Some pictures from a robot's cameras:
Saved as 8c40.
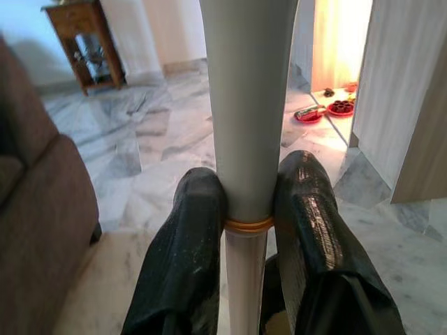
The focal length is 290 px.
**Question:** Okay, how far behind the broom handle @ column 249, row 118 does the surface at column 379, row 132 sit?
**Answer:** approximately 103.3 centimetres

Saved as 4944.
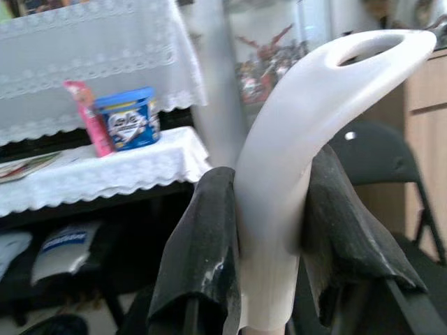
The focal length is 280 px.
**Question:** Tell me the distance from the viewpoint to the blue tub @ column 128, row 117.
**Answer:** approximately 89.7 centimetres

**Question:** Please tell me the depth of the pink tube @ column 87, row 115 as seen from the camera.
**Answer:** approximately 87.5 centimetres

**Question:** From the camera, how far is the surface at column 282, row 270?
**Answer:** approximately 8.4 centimetres

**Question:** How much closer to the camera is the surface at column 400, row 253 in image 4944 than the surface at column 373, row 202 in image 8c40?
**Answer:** 104.2 centimetres

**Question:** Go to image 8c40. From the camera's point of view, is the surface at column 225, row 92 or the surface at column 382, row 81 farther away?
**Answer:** the surface at column 382, row 81

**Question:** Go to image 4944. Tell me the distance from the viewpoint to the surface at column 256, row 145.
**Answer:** approximately 7.1 centimetres

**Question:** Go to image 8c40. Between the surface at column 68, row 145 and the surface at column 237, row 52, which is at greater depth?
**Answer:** the surface at column 68, row 145

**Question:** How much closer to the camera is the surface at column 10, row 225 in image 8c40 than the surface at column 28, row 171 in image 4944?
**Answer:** 13.1 centimetres

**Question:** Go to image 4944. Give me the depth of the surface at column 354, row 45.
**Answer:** approximately 7.3 centimetres

